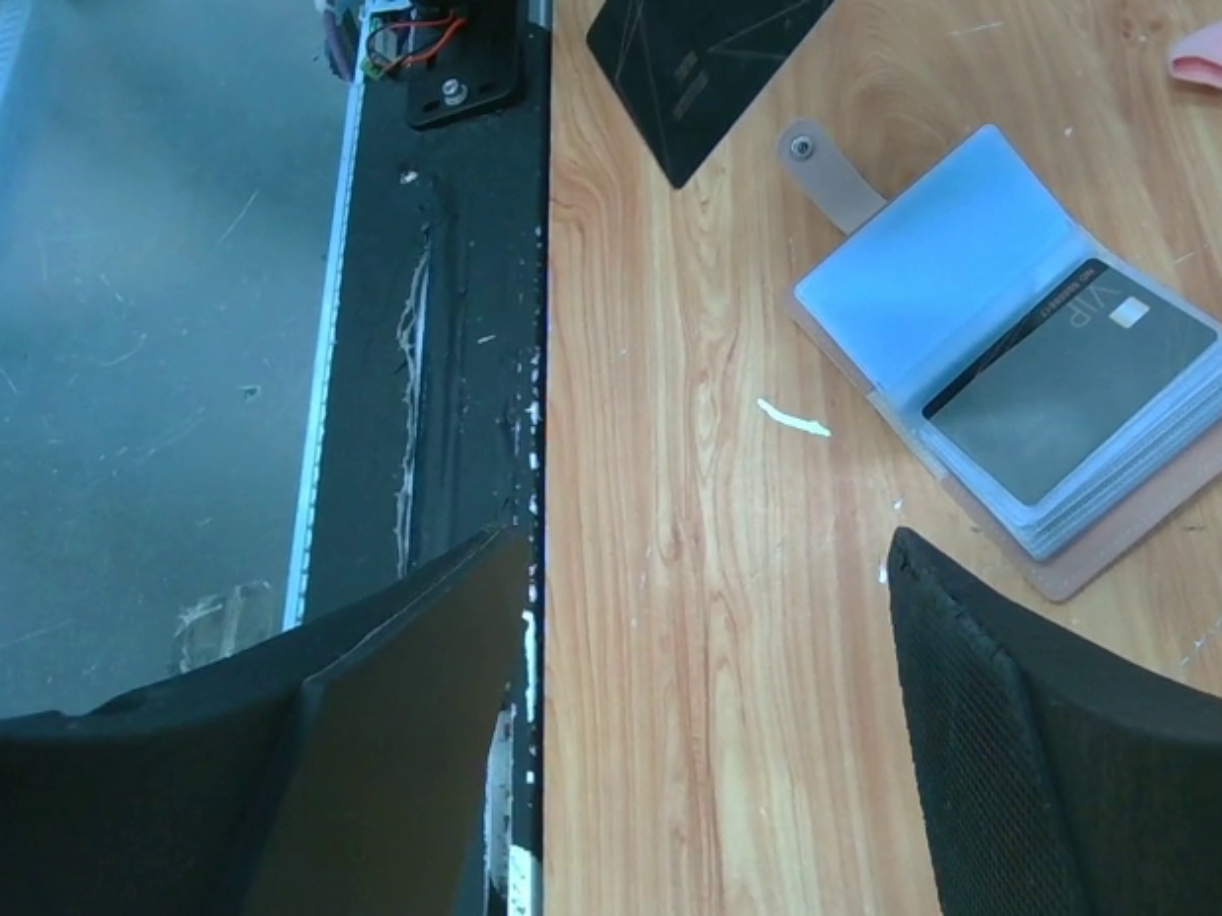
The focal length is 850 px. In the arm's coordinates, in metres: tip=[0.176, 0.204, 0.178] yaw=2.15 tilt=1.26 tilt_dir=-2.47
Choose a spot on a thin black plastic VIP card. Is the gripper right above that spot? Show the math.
Thin black plastic VIP card: pixel (1096, 352)
Going straight down, the gripper lands at: (850, 664)
Gap right in the picture ≈ 0.093 m
Gap up in the picture ≈ 0.097 m
Picture right, in the arm's axes = (cos(yaw), sin(yaw)) = (cos(2.15), sin(2.15)) = (-0.547, 0.837)
Picture up, in the arm's axes = (-sin(yaw), cos(yaw)) = (-0.837, -0.547)
Move = gap right × picture right + gap up × picture up = 0.093 × (-0.547, 0.837) + 0.097 × (-0.837, -0.547) = (-0.132, 0.025) m
Target = tip + move = (0.176, 0.204) + (-0.132, 0.025) = (0.044, 0.229) m
Length of the move = √((-0.132)² + 0.025²) = 0.134 m
Lined up (within 0.02 m)? 0.134 ≥ 0.02, so no
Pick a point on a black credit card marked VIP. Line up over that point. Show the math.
Black credit card marked VIP: pixel (1084, 275)
Going straight down, the gripper lands at: (850, 664)
Gap right in the picture ≈ 0.094 m
Gap up in the picture ≈ 0.130 m
Picture right, in the arm's axes = (cos(yaw), sin(yaw)) = (cos(2.15), sin(2.15)) = (-0.547, 0.837)
Picture up, in the arm's axes = (-sin(yaw), cos(yaw)) = (-0.837, -0.547)
Move = gap right × picture right + gap up × picture up = 0.094 × (-0.547, 0.837) + 0.130 × (-0.837, -0.547) = (-0.160, 0.008) m
Target = tip + move = (0.176, 0.204) + (-0.160, 0.008) = (0.016, 0.212) m
Length of the move = √((-0.160)² + 0.008²) = 0.160 m
Lined up before moving (within 0.02 m)? 0.160 ≥ 0.02, so no
